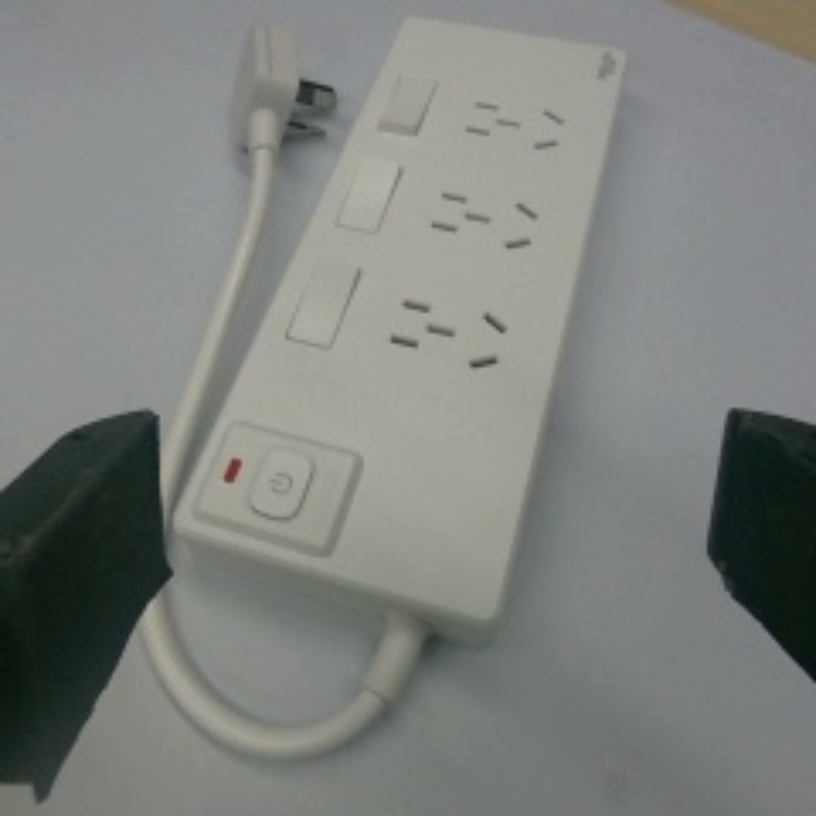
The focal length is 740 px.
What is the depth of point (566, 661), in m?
0.192
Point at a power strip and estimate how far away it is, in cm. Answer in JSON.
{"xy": [358, 484], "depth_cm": 19.1}
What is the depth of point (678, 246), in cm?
25.2
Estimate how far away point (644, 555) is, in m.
0.203
